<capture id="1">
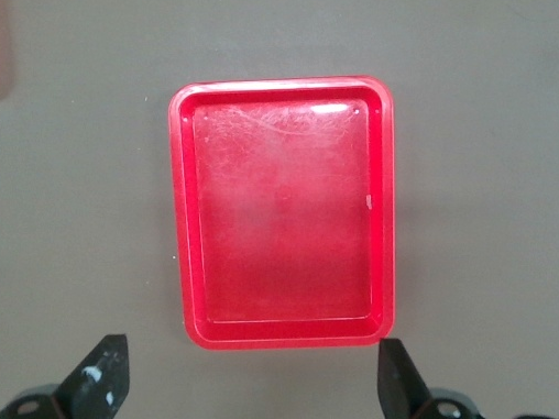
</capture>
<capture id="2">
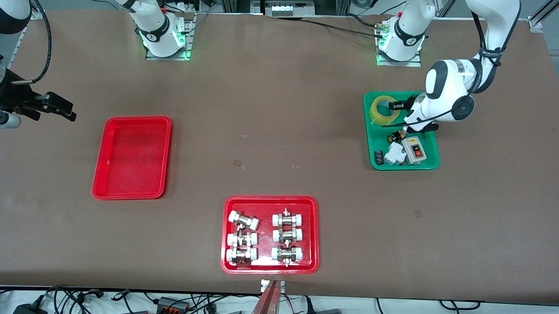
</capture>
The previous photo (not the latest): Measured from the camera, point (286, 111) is 52.2 centimeters away.
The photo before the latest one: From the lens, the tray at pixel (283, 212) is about 54.5 centimeters away.
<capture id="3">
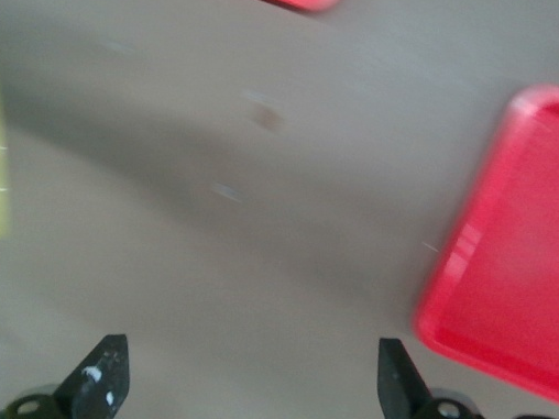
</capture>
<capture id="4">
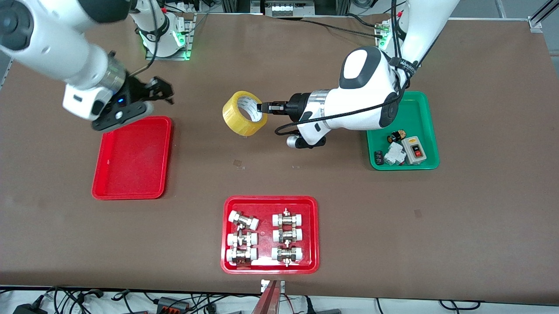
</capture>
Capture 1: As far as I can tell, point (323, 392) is 58.9 centimeters from the camera.
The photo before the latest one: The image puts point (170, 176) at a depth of 58.4 centimeters.
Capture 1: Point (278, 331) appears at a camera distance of 55.8 centimeters.
